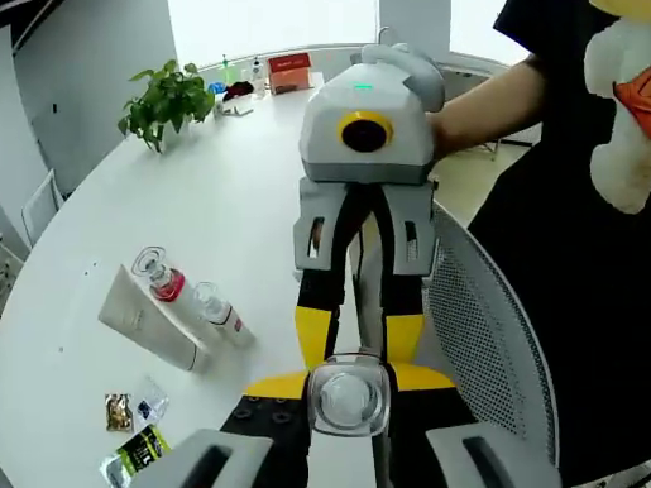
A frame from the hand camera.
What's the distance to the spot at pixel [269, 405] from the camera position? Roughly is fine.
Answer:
8 cm
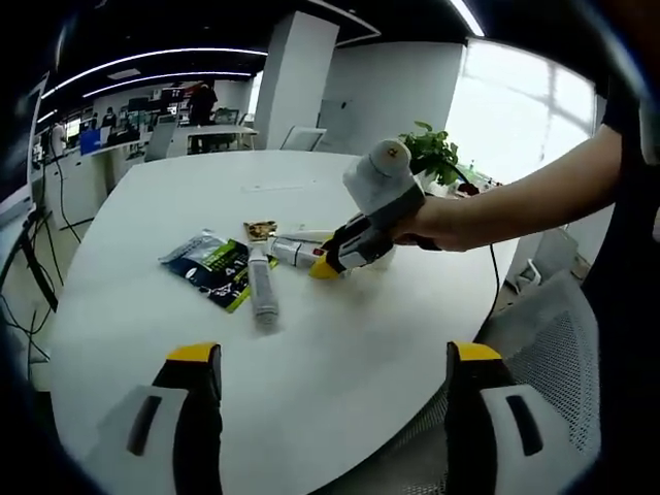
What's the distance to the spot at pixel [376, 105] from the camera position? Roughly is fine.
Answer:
267 cm
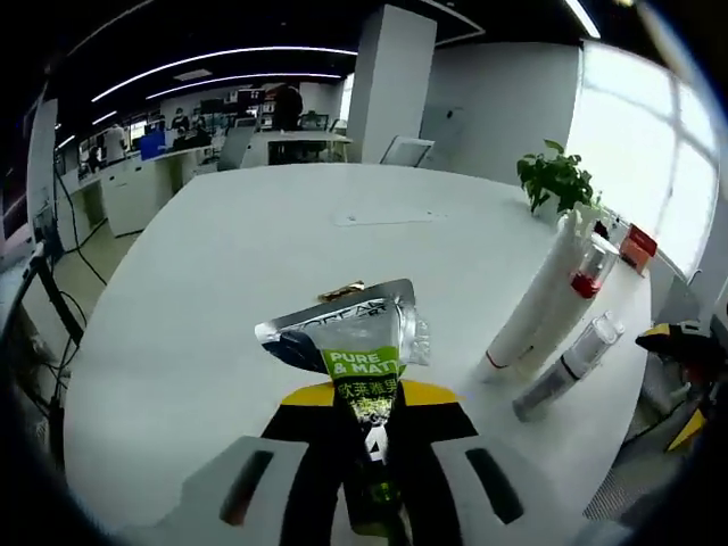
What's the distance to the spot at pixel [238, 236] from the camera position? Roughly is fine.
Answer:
38 cm
